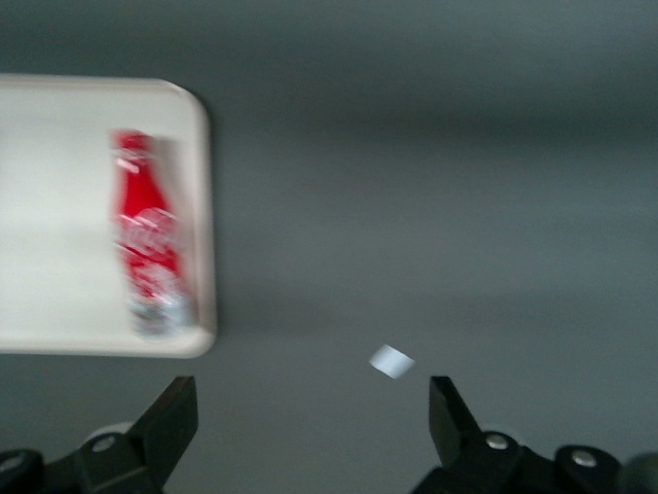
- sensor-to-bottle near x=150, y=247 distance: 344 mm.
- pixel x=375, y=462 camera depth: 442 mm.
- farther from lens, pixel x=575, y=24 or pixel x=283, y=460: Pixel x=283, y=460.
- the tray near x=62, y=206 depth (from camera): 373 mm.
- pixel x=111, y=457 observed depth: 91 mm.
